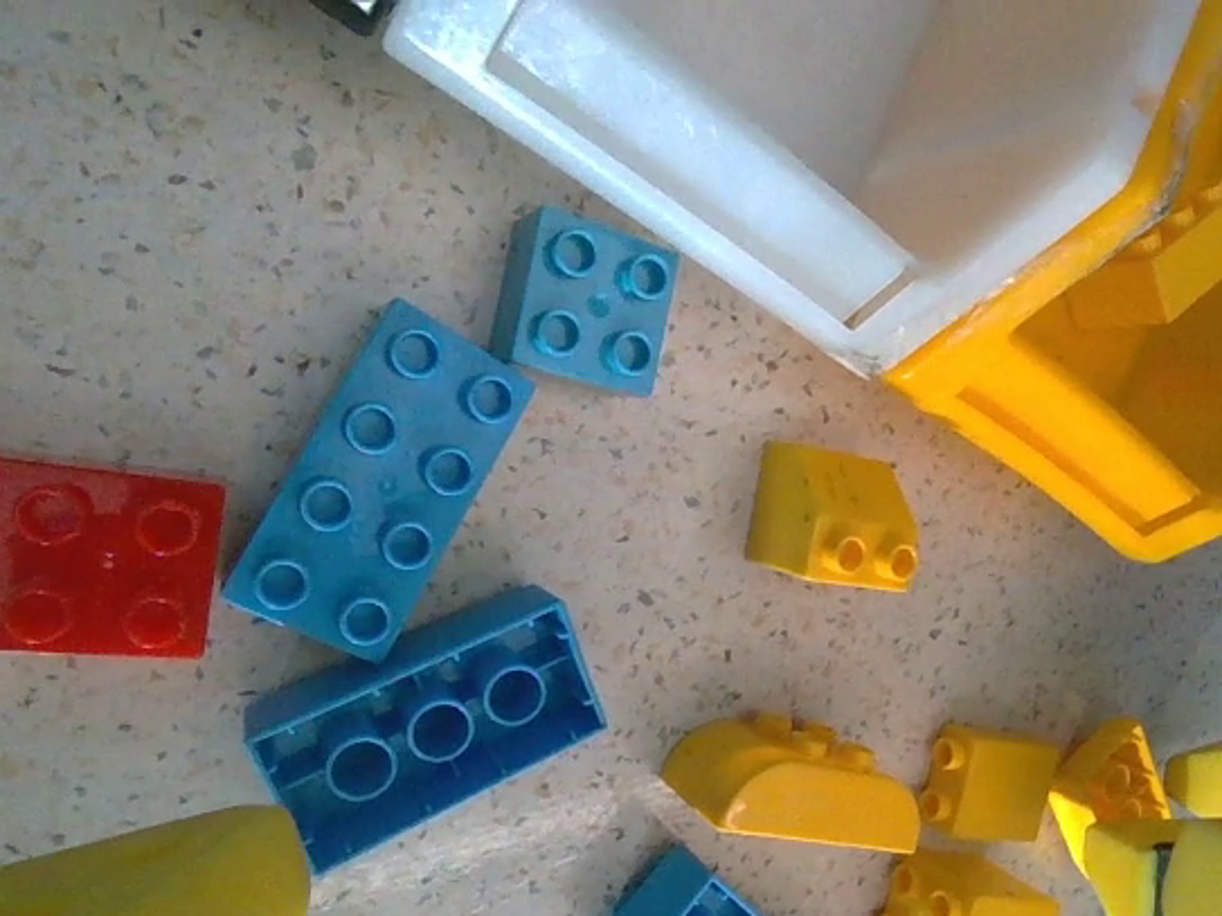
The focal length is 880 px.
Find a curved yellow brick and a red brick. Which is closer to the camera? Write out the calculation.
Curved yellow brick: pixel (788, 788), depth ~ 20.6 cm
Red brick: pixel (102, 561), depth ~ 14.5 cm
Depths: 14.5 < 20.6
Closer: red brick
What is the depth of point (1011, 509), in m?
0.273
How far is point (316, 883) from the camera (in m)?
0.188
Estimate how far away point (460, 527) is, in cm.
19.2
